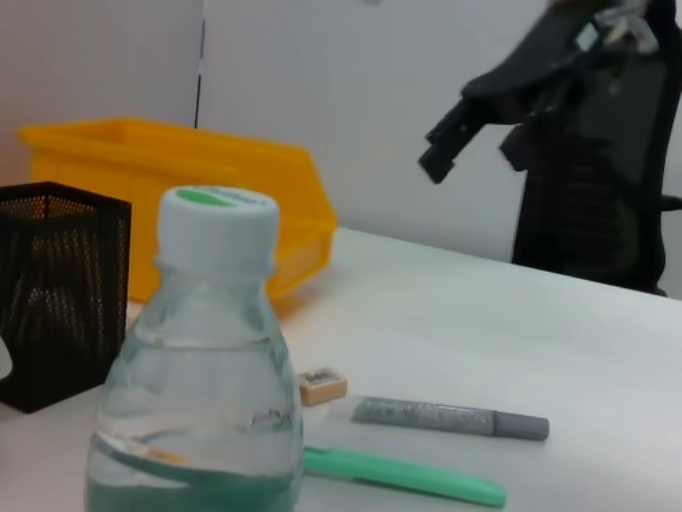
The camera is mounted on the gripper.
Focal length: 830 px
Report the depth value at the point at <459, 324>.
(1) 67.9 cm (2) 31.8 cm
(1) 67.9 cm
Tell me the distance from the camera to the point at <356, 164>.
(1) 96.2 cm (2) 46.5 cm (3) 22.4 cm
(1) 96.2 cm
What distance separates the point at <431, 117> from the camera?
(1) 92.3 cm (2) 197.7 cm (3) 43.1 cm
(1) 92.3 cm
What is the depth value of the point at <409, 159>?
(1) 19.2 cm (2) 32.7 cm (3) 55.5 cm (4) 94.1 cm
(4) 94.1 cm
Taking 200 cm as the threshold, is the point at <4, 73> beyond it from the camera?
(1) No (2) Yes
(1) No
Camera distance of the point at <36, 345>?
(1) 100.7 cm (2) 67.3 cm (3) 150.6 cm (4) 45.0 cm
(4) 45.0 cm
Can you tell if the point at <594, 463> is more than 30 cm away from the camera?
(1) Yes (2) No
(1) Yes
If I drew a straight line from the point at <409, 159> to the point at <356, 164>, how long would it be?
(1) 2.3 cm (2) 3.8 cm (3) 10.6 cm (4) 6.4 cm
(4) 6.4 cm
